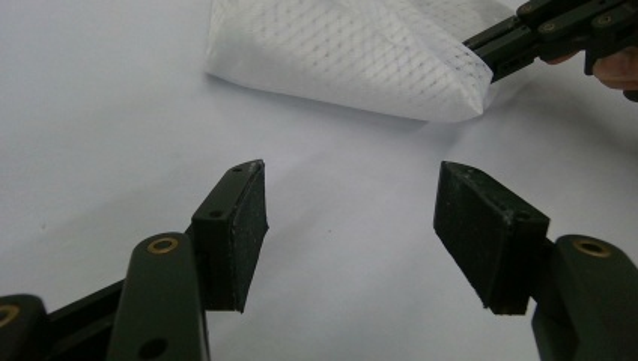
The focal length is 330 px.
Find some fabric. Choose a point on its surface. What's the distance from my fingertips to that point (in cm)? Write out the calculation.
Where the fingertips would meet: pixel (348, 186), depth ≈ 11.2 cm
Fabric: pixel (373, 56), depth ≈ 18.0 cm
Ahead = object depth - fingertip depth = 18.0 - 11.2 = 6.8 cm
Right of the fingertips ≈ 2.0 cm
Down from the fingertips ≈ -7.1 cm
Distance = √(ahead² + right² + down²) = √(6.8² + 2.0² + (-7.1)²) = 10.0 cm
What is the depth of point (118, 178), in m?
0.150
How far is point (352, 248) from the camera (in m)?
0.164
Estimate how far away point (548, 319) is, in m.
0.067
